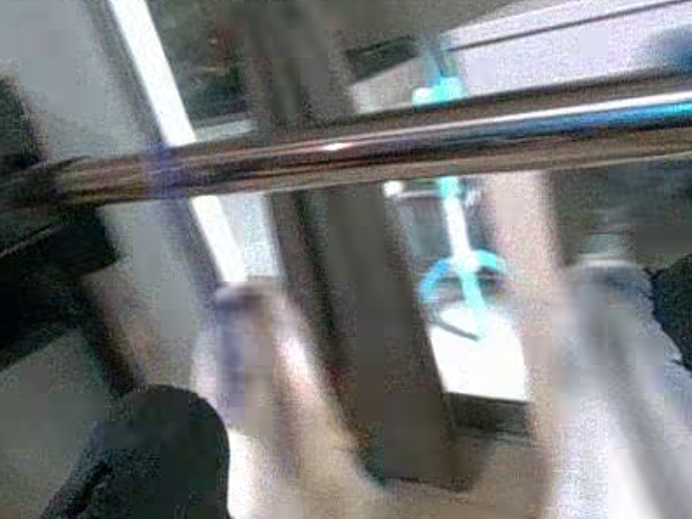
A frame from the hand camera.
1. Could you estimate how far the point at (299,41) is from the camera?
104.9 centimetres.
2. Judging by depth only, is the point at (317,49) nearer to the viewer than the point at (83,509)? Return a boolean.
False
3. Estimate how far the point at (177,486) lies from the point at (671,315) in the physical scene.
6.8 centimetres.
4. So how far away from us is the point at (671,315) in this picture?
9.4 centimetres.
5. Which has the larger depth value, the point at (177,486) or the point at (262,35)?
The point at (262,35).
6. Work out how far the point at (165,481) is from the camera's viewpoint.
8.1 centimetres.
